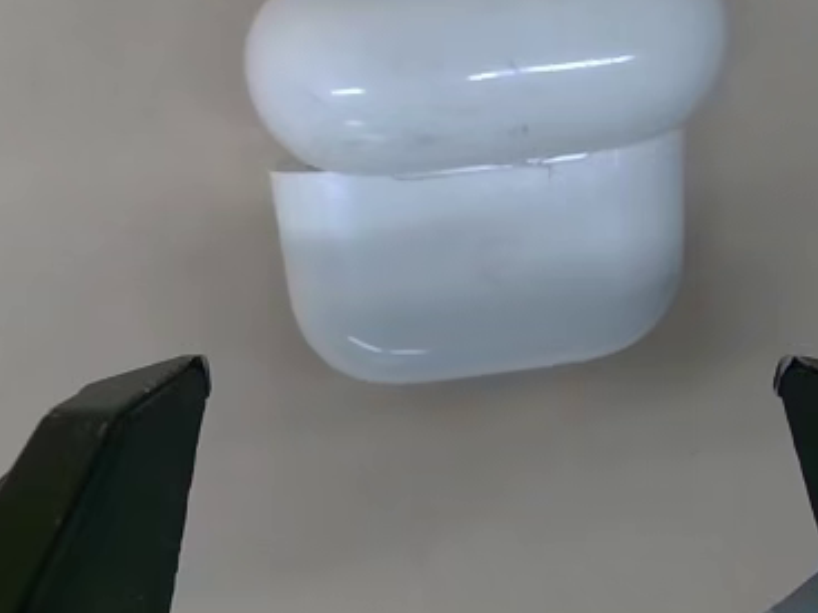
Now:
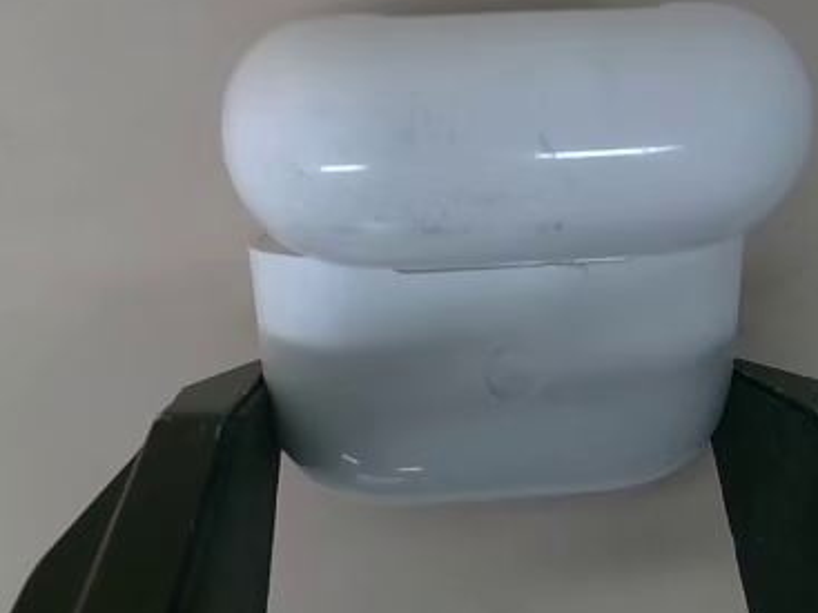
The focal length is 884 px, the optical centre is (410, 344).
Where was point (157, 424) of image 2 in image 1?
on the gripper
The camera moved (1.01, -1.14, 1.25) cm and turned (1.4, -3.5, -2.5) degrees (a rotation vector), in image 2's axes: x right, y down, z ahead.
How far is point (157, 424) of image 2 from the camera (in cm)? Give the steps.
Same point in image 1: it moves with the camera, so can't triangulate
Estimated depth ≈ 7.9 cm
